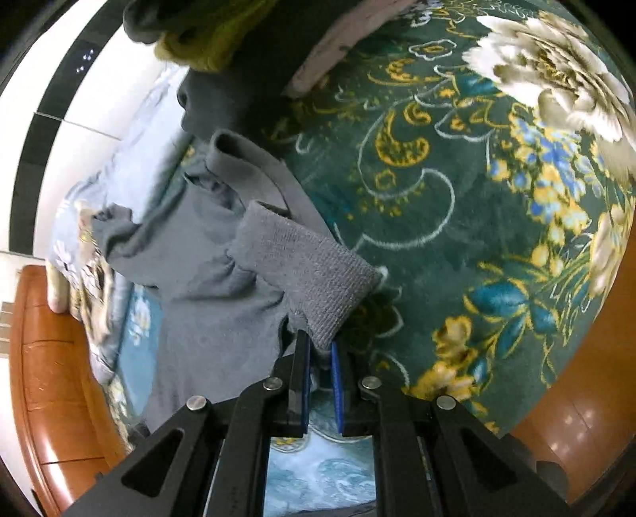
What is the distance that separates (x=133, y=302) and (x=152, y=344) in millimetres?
158

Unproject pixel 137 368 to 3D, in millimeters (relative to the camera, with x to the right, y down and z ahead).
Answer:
(-428, 229, 433)

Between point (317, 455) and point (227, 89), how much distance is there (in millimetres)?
365

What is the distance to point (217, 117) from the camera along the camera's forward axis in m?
0.200

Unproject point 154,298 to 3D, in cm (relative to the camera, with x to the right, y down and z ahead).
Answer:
(-30.9, 4.8, 38.7)

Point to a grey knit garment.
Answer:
[223,286]

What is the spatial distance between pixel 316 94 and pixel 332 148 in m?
0.091

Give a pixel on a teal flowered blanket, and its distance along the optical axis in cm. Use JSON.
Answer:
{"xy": [457, 223], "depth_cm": 14.7}

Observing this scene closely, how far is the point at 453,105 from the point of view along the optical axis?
147 millimetres

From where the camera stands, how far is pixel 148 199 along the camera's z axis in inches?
15.47

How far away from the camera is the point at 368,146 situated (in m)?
0.185

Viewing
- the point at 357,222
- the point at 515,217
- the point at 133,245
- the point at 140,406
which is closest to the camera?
the point at 515,217

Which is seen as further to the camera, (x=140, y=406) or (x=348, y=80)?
(x=140, y=406)

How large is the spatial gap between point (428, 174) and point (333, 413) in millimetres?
206

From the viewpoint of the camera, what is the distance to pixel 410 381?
6.11 inches

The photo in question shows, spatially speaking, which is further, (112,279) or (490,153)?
(112,279)

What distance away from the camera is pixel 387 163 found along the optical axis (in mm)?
175

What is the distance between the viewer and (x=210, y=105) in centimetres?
19.7

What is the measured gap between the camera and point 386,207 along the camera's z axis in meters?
0.174
